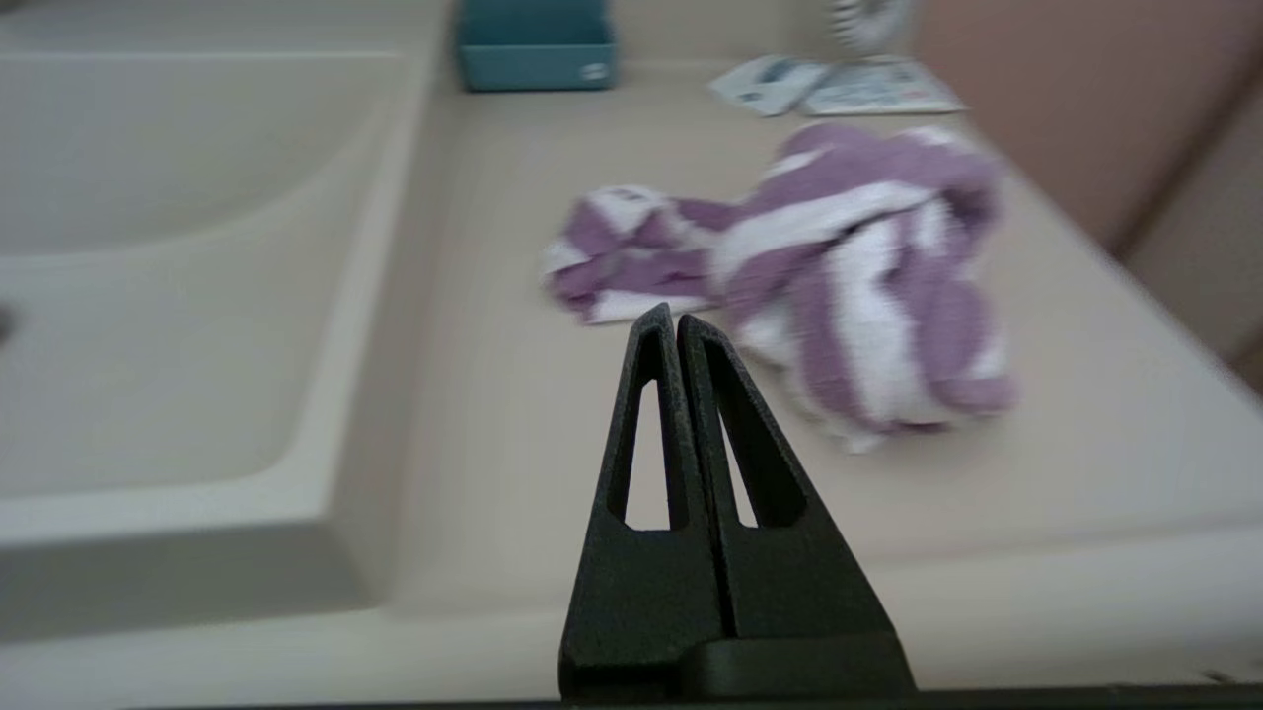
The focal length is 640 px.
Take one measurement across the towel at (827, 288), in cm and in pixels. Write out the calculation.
Actual size ≈ 18.2 cm
Opposite edges: (568, 310), (973, 276)
Size in pixels = √((973 - 568)² + (310 - 276)²) = 406 px
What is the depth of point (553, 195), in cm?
39.0
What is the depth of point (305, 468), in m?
0.19
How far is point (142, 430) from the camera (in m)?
0.30
